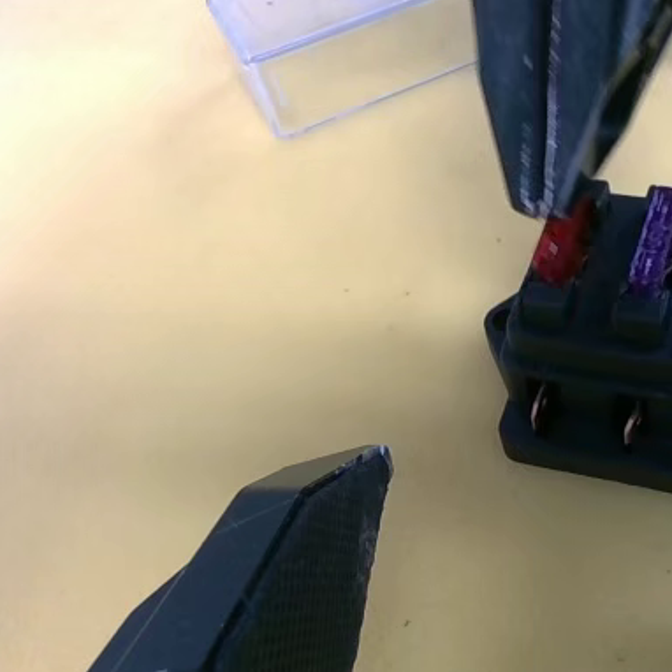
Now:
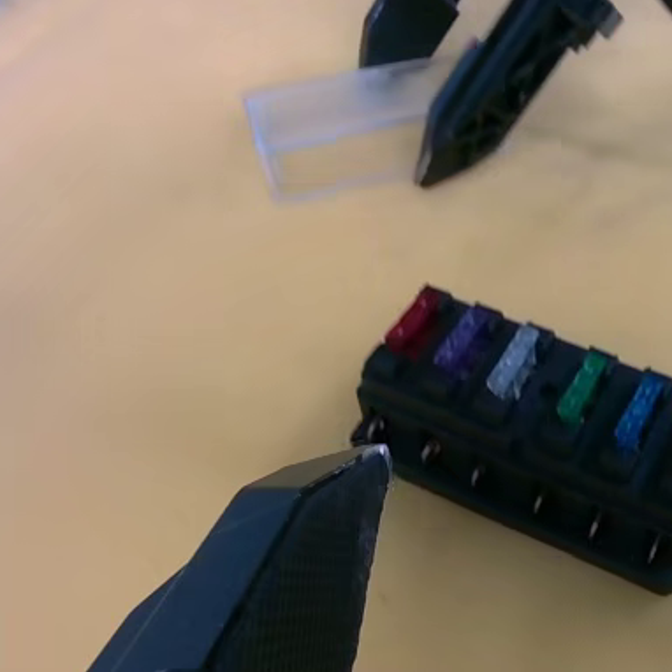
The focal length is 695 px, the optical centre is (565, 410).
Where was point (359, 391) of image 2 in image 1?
[505, 358]
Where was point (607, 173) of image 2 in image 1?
out of view
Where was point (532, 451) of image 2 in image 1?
out of view
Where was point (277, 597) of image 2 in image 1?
on the gripper
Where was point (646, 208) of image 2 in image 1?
out of view
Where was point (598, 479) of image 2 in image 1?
out of view
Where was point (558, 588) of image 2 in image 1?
out of view
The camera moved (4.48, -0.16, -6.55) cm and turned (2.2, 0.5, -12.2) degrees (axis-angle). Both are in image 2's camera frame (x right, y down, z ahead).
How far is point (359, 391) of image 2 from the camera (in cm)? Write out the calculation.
Same point in image 1: (505, 358)
Lens distortion: small
Corrected for the turn = (505, 358) rotated by (-2.2, -0.5, 12.2) degrees = (509, 372)
Parallax in x = 509 - 359 = 150 px
Pixels from centre = 509 - 565 = -56 px
Depth = (focal length · move right - pixels from centre · move ahead) / parallax = (695 · 4.48 - (-56) · (-6.55)) / 150 = (3113.6 - 366.8) / 150 = 2746.8 / 150 = 18.3 cm
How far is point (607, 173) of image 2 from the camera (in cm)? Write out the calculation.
Same point in image 1: out of view, so can't triangulate
Depth ≈ 27.2 cm
